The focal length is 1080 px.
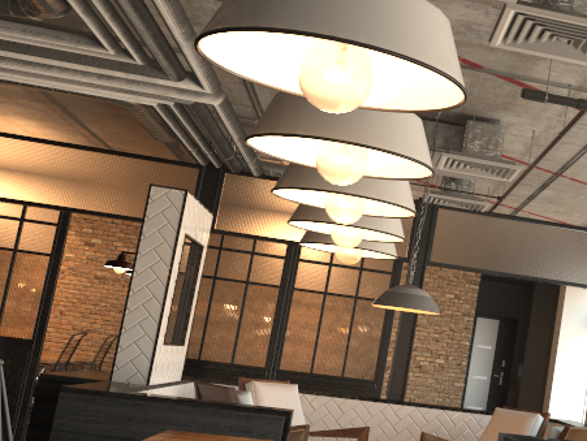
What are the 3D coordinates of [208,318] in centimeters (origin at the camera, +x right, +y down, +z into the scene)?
(-77, 98, 1178)

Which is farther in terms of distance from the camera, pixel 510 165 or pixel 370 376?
pixel 370 376

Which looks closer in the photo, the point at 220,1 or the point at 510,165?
the point at 220,1

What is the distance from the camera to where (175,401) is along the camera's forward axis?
6.46m

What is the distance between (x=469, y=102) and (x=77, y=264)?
28.6 feet

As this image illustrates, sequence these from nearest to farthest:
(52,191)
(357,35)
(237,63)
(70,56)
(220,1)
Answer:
(357,35), (237,63), (220,1), (70,56), (52,191)

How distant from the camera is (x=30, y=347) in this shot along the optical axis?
465 inches

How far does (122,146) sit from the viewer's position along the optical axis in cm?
1314

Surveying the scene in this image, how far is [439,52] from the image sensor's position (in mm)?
1442

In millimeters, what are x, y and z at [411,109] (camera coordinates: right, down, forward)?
(173, -168, 1682)

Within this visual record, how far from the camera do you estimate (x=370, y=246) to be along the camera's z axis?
4037 mm

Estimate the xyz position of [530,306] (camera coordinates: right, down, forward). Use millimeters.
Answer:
(3620, 1376, 17066)

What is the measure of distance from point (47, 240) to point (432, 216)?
12.3ft

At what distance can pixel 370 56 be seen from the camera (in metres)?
1.70

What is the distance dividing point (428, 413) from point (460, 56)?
399cm

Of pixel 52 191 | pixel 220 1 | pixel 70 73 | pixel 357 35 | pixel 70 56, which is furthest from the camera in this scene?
pixel 52 191

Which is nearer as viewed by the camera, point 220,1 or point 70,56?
point 220,1

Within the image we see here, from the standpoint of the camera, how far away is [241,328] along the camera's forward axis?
1175cm

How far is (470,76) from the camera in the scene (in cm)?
726

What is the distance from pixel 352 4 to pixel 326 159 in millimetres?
791

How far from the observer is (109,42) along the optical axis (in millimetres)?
6777

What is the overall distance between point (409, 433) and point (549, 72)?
179 inches

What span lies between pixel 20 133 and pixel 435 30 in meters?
12.4
